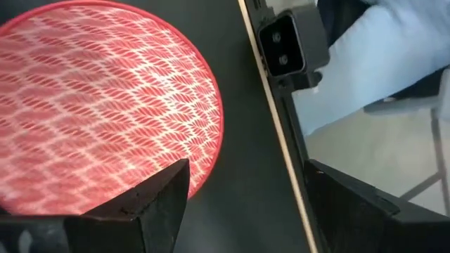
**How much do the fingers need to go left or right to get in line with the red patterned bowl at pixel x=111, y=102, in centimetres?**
Maybe 9 centimetres left.

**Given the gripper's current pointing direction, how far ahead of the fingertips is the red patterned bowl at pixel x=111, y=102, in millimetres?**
Around 58 millimetres forward.

